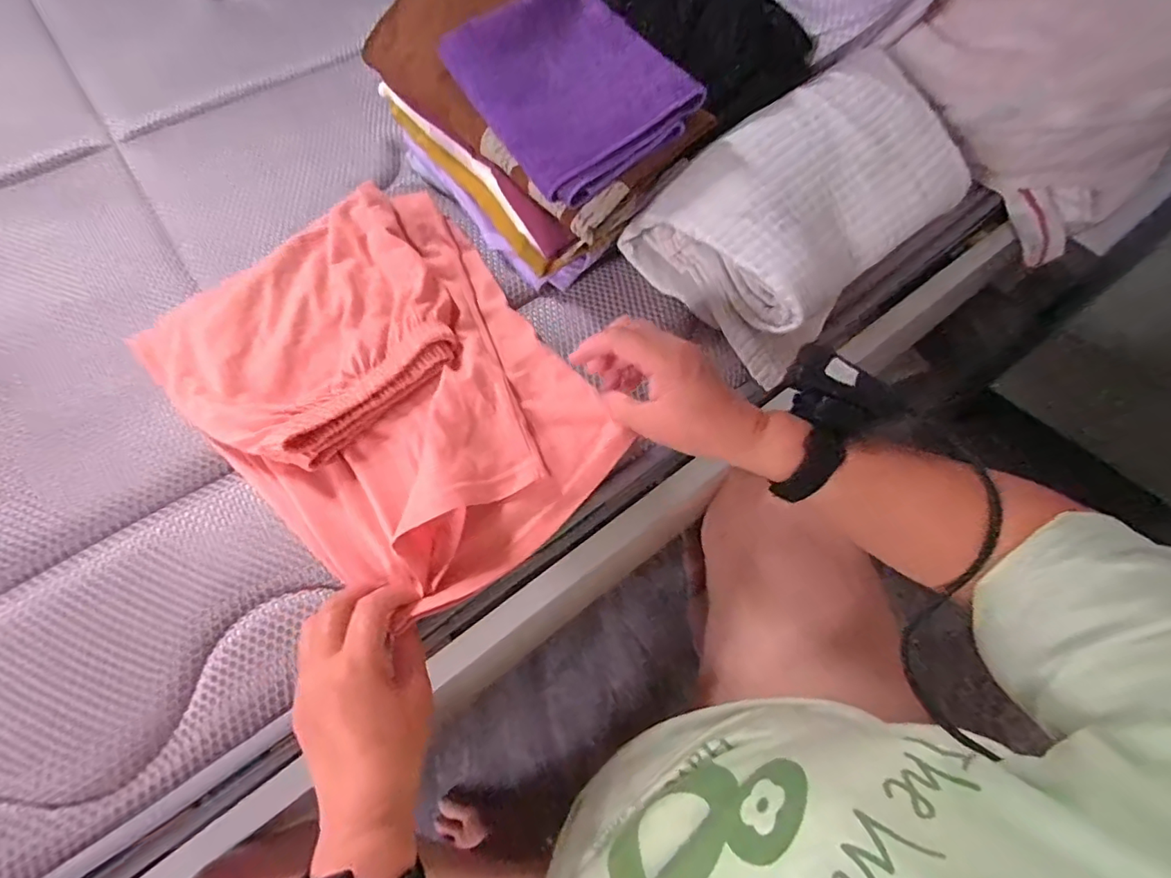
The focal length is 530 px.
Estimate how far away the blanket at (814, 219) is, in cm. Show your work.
Opposite edges: (916, 89), (692, 312)
Actual size ≈ 27.8 cm
Apparent size = √((916 − 692)² + (312 − 89)²) = 316 px
Depth = focal length × actual size / apparent size = 530 × 27.8 / 316 = 46.6 cm
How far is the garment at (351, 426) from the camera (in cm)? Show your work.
Opposite edges: (273, 249), (530, 558)
Actual size ≈ 32.1 cm
Apparent size = √((530 − 273)² + (558 − 249)²) = 402 px
Depth = focal length × actual size / apparent size = 530 × 32.1 / 402 = 42.3 cm
